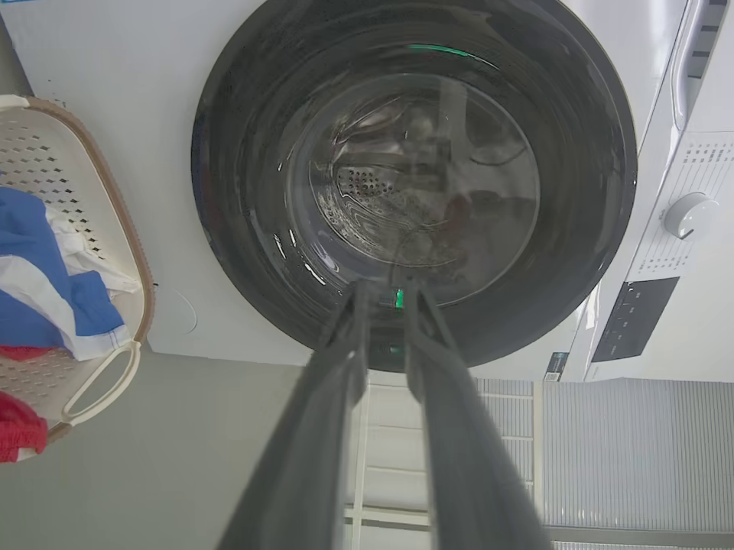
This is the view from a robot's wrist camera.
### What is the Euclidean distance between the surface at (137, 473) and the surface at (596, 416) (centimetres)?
Approximately 182.8 centimetres.

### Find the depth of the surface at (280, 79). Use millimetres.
Around 373 millimetres.

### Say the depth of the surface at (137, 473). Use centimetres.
About 71.3 centimetres from the camera.

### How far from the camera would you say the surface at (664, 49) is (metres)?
Looks like 0.318 metres.

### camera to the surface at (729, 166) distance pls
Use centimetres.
Around 37.9 centimetres.

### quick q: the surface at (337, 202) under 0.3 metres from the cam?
no

